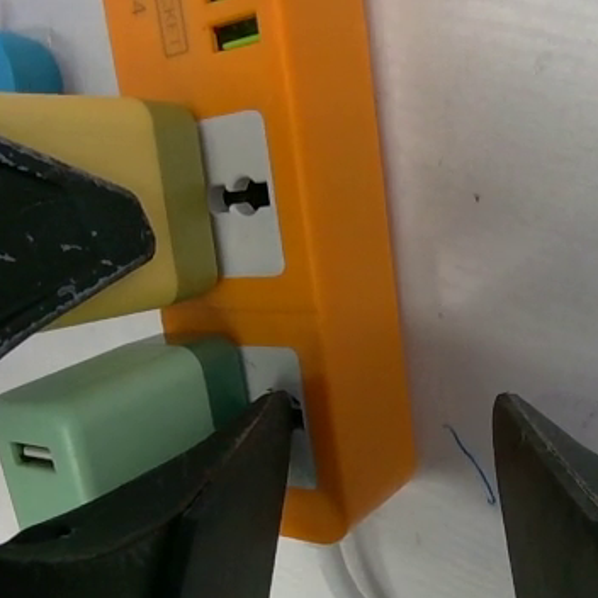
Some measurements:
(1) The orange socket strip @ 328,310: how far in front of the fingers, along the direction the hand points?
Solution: 1.0 centimeters
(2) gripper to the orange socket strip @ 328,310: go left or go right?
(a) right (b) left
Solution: (b) left
